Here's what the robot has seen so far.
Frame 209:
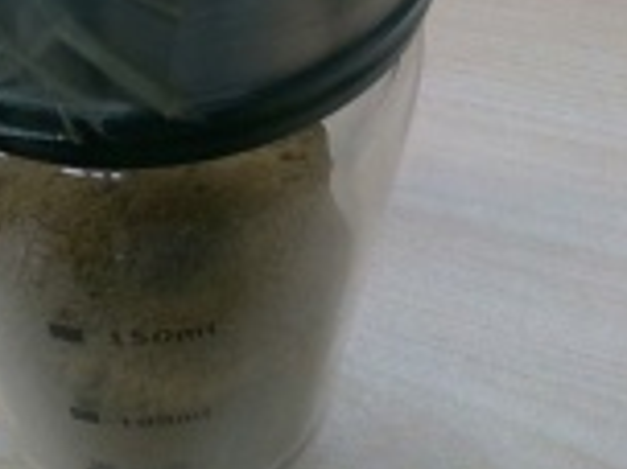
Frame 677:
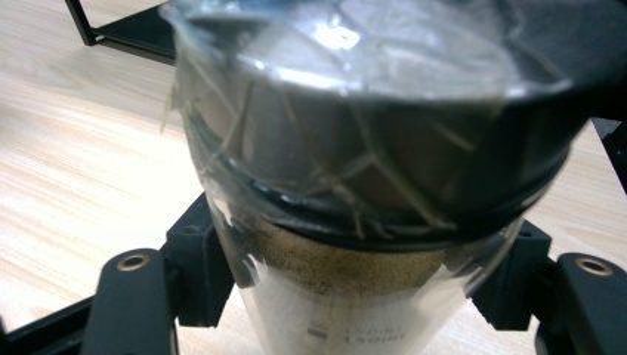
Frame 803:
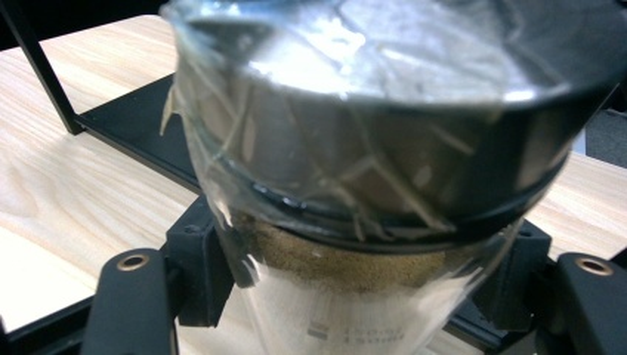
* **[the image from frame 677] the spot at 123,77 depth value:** 12.8 inches
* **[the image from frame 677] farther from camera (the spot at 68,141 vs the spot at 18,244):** The spot at 68,141
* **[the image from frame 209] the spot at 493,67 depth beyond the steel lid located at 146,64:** 4.7 inches
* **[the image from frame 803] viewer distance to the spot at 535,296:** 2.8 inches
